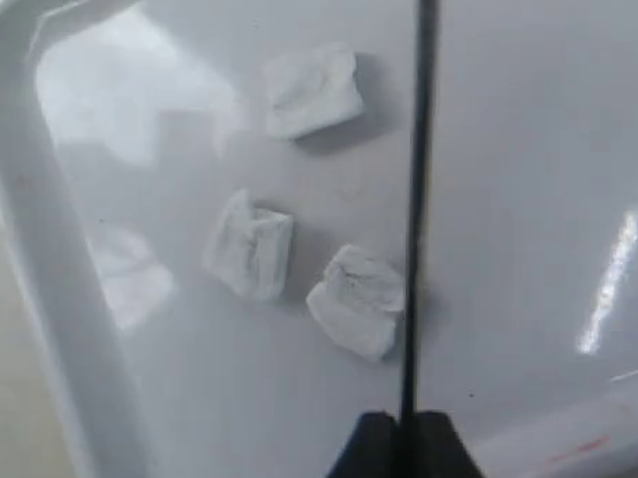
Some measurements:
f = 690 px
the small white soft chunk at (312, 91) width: 2.6 centimeters
